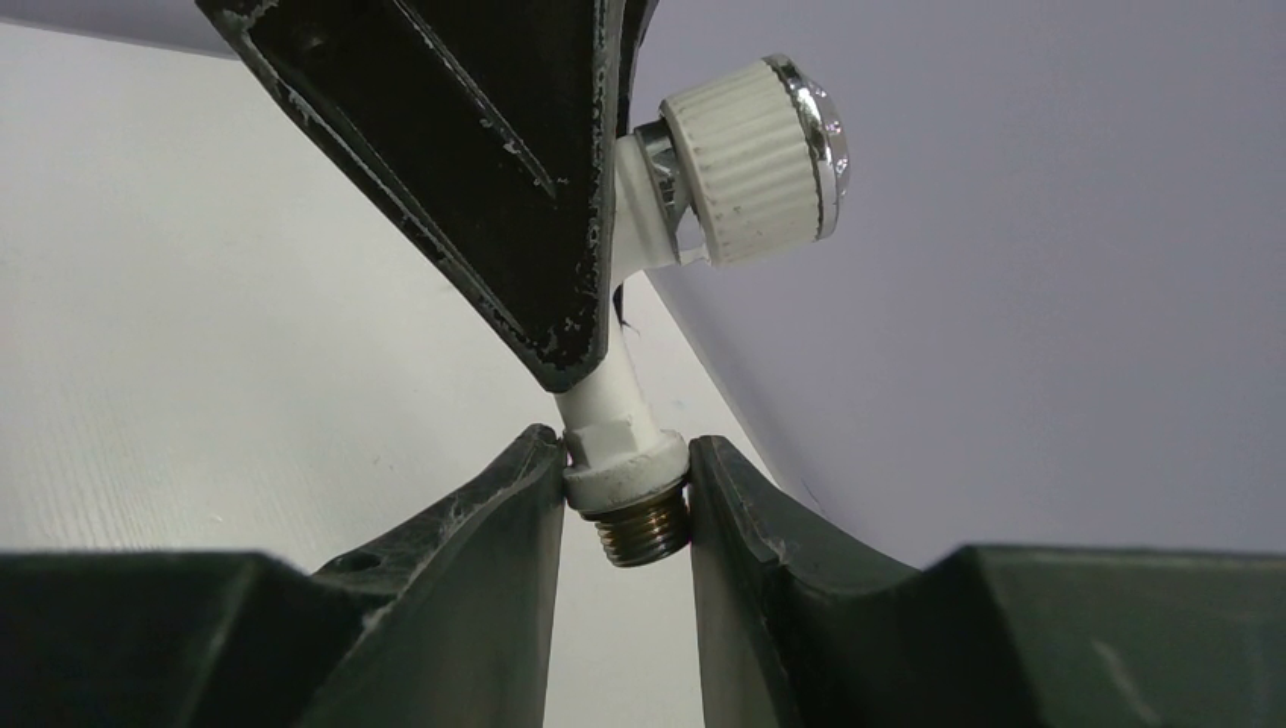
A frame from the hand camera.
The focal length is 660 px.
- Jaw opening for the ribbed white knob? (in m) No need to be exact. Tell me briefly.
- I'd estimate 0.03 metres.
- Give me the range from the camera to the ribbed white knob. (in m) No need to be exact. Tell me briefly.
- Somewhere near 0.12 metres.
